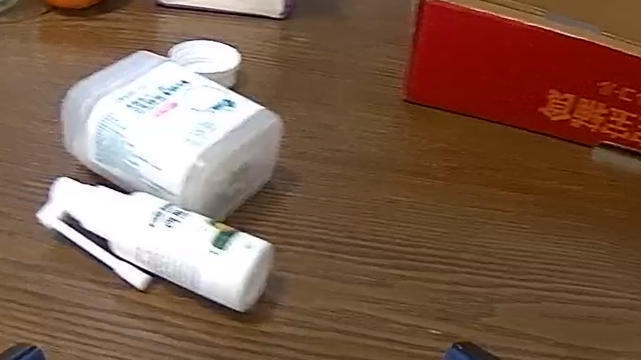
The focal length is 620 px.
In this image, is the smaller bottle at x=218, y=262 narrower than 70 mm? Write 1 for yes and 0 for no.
1
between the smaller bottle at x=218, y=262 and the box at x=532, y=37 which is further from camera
The box.
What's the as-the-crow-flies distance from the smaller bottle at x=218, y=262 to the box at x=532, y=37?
Approx. 8.8 in.
